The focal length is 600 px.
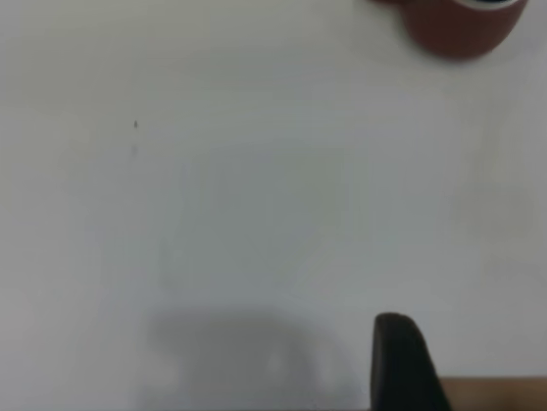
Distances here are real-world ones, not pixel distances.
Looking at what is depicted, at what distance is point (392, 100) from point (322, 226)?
121 mm

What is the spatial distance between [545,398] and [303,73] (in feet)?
1.04

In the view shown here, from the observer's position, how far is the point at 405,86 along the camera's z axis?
0.50 meters

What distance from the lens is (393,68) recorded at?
50.3 centimetres

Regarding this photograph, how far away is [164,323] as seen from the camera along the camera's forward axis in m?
0.47

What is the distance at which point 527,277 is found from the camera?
465 millimetres

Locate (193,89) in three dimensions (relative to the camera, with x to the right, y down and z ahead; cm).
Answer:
(-6.6, -9.6, 50.2)

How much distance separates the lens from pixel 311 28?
0.51 meters

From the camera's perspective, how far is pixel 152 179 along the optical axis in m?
0.49

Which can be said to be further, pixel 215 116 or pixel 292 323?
pixel 215 116

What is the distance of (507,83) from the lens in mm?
498

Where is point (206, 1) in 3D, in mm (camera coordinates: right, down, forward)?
(-57, -174, 518)

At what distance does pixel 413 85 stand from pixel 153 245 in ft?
0.82

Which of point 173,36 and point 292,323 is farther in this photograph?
point 173,36

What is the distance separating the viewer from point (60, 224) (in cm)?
48.2

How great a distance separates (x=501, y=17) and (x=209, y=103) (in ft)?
0.76

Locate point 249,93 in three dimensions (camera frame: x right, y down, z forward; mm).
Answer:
(-20, -93, 501)

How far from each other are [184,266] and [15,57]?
228mm

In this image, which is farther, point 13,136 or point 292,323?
point 13,136

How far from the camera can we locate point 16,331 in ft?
1.53

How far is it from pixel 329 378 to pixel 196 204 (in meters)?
0.17
